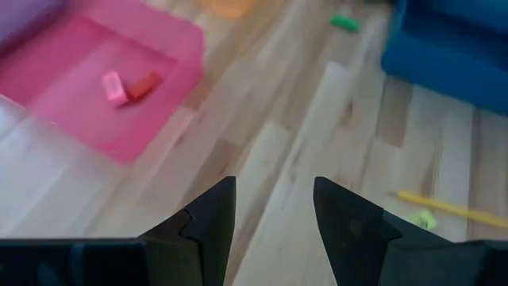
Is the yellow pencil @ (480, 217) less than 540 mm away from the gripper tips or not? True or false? True.
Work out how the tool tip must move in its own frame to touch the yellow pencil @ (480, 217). Right by 252 mm, down by 125 mm, forward by 155 mm.
